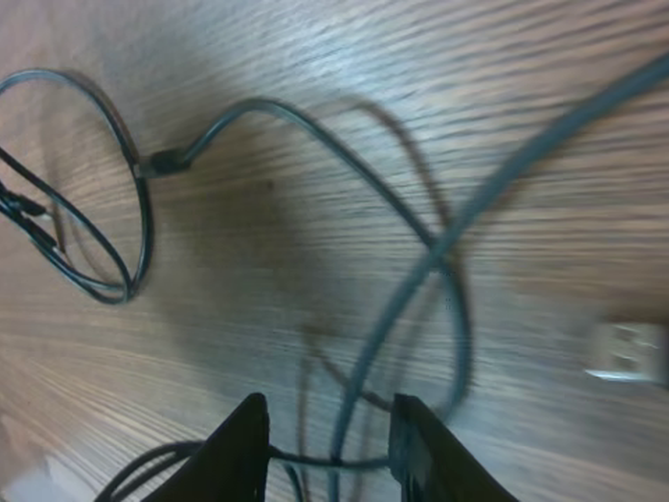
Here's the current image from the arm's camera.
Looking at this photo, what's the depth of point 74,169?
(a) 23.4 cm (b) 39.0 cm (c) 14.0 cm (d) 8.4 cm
(a)
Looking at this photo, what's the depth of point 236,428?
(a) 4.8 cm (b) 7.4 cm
(b)
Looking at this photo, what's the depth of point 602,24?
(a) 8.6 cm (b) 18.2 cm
(a)
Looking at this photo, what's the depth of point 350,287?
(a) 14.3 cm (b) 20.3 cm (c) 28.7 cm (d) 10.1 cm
(a)
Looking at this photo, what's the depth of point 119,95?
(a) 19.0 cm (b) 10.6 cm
(a)
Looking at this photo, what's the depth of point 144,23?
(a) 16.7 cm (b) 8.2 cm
(a)
